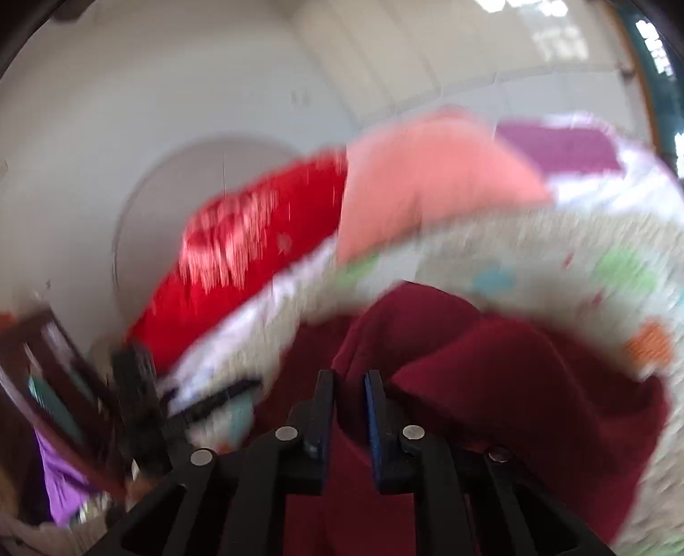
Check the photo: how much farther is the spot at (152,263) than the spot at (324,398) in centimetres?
121.1
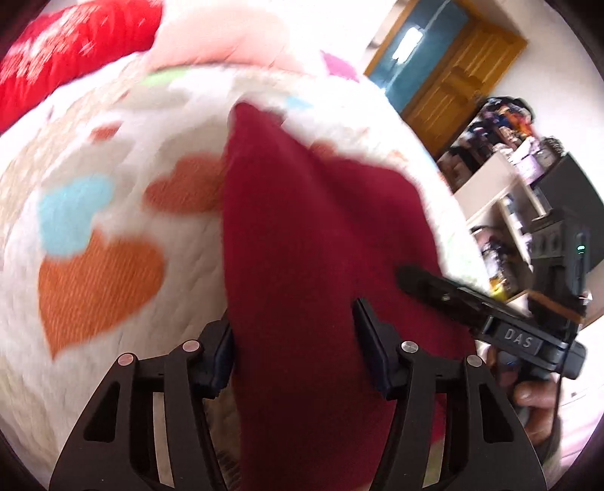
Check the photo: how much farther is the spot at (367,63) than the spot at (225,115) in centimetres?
164.7
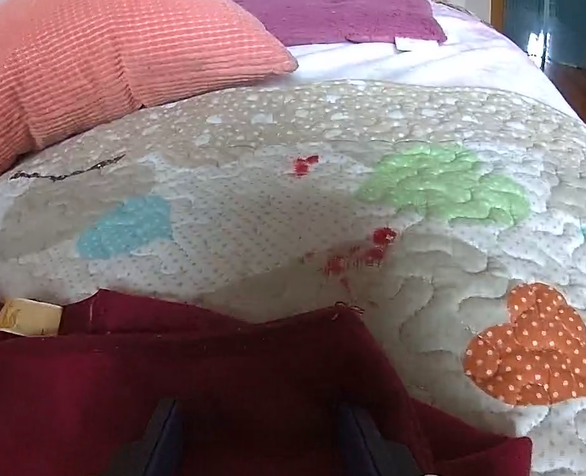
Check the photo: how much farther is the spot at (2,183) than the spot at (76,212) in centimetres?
5.6
